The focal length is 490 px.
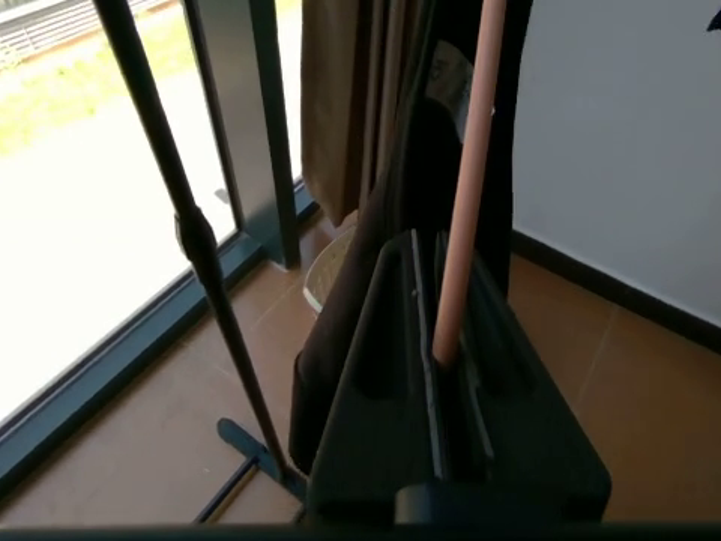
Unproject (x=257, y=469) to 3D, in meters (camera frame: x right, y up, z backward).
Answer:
(-0.228, -0.447, -1.098)

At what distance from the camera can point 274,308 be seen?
1.394 meters

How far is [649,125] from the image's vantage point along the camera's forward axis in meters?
1.049

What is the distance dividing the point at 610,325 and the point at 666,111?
2.030 feet

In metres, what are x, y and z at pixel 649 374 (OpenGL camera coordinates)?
(0.786, -0.284, -1.259)

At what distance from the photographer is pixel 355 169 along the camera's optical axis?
1.340 m

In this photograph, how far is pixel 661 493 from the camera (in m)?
1.064

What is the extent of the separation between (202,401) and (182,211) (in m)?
0.879

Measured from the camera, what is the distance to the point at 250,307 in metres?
1.395

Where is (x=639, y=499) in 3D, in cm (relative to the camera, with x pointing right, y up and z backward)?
(63.8, -52.6, -105.8)

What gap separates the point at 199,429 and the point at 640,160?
1224 mm

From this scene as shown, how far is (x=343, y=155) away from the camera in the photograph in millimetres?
1280

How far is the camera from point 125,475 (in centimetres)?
108.7

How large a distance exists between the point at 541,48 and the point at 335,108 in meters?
0.501

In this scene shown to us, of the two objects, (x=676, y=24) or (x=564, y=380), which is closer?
(x=676, y=24)

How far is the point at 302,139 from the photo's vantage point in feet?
4.329

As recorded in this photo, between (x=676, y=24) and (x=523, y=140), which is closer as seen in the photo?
(x=676, y=24)

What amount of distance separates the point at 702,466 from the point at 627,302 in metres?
0.469

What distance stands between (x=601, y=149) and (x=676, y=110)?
0.187 meters

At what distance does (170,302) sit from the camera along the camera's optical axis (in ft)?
4.395
